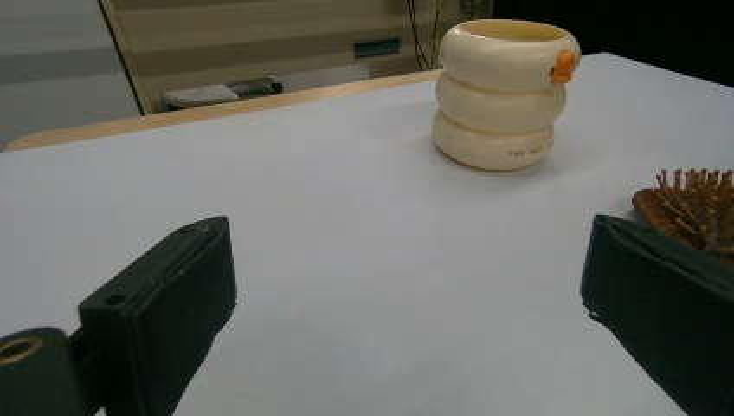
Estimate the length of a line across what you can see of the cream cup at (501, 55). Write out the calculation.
Actual span ≈ 9.7 cm
Edges: (440, 55), (580, 55)
Span in pixels = 580 - 440 = 140 px
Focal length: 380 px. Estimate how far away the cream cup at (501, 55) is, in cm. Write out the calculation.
Distance from the camera = focal length × actual span / span in pixels = 380 × 9.7 / 140 = 26.3 cm
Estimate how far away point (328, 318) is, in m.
0.193
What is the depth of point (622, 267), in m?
0.078
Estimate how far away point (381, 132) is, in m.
0.369
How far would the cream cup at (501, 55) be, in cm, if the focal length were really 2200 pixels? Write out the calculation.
Distance from the camera = focal length × actual span / span in pixels = 2200 × 9.7 / 140 = 152.4 cm
